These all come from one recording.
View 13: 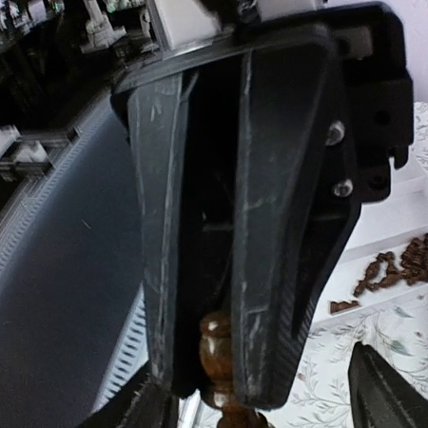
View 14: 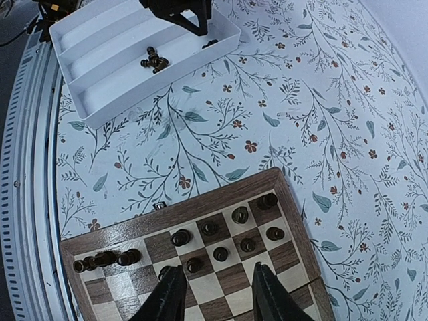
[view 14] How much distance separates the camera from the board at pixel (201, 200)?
24.6 centimeters.
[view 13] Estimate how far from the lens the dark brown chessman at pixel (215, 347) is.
The camera is 5.8 centimeters from the dark brown chessman at pixel (215, 347).
